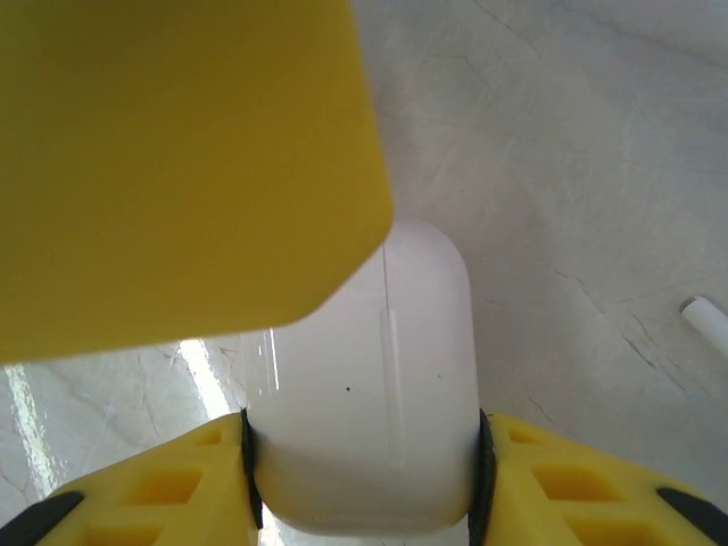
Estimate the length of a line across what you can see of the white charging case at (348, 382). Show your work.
Real size ~ 4.2 cm
Edges: (246, 390), (475, 373)
Apparent size = sqrt((475 - 246)**2 + (390 - 373)**2) = 230 px
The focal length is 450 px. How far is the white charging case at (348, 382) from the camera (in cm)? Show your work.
Depth = focal length * real size / apparent size = 450 * 4.2 / 230 = 8.2 cm
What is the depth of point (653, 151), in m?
0.113
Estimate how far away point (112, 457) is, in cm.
13.3
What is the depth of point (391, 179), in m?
0.127
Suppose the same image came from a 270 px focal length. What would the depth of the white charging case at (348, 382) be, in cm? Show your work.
Depth = focal length * real size / apparent size = 270 * 4.2 / 230 = 4.9 cm
